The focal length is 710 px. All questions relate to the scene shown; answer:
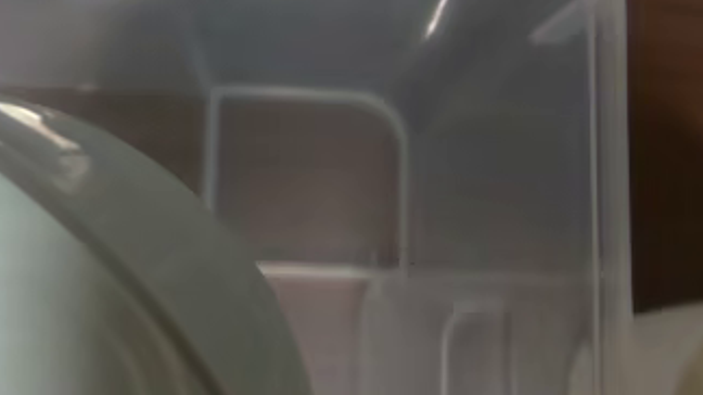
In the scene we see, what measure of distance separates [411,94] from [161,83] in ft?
0.314

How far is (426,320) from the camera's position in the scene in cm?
27.0

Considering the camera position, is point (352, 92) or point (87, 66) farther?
point (352, 92)

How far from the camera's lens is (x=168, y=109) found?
267 mm

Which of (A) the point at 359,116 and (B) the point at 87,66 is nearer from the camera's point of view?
(B) the point at 87,66

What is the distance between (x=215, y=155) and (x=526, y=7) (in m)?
0.134

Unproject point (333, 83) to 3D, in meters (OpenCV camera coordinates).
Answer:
(-0.008, -0.044, 0.275)

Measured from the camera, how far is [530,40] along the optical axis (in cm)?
17.6

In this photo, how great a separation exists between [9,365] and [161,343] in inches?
1.00

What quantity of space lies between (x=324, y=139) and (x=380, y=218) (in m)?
0.037

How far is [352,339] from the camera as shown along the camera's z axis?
0.265 m

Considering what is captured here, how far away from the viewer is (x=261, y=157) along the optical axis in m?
0.269

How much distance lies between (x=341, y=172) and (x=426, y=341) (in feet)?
0.237

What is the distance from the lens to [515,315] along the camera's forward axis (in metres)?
0.276

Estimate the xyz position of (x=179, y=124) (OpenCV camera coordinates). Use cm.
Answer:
(-6.6, -2.8, 26.7)

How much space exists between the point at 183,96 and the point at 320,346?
0.355ft

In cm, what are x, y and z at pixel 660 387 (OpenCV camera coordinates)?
(8.5, 5.2, 19.7)

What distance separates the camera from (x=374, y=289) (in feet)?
0.882

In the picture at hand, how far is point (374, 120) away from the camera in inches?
10.95

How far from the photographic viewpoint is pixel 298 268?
26.5 cm
